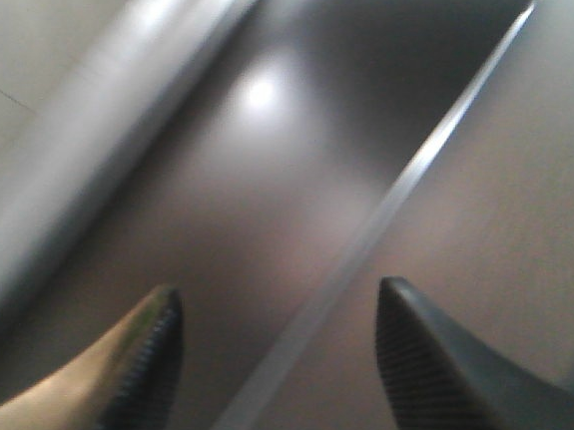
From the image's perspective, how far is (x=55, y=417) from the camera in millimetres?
66

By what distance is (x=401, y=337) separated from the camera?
10.4 cm

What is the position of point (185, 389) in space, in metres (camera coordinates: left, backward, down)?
(0.125, -0.617, 0.214)

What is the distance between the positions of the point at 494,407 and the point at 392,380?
4.6 centimetres

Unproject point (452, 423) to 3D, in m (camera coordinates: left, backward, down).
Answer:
(-0.026, -0.079, 0.032)

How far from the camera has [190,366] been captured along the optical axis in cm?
62.0

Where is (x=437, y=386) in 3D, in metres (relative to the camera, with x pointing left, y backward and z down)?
(-0.025, -0.086, 0.029)

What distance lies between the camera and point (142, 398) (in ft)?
0.292

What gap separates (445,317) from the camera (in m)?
0.098

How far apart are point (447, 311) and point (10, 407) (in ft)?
1.623

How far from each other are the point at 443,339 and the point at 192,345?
584 millimetres

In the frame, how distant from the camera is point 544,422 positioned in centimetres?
6.4

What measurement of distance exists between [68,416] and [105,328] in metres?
0.815

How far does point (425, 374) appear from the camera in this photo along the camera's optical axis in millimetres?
92

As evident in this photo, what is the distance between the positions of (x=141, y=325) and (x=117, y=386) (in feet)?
0.063

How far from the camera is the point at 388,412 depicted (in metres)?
0.510

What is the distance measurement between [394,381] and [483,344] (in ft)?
0.091

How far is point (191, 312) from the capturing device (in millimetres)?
670
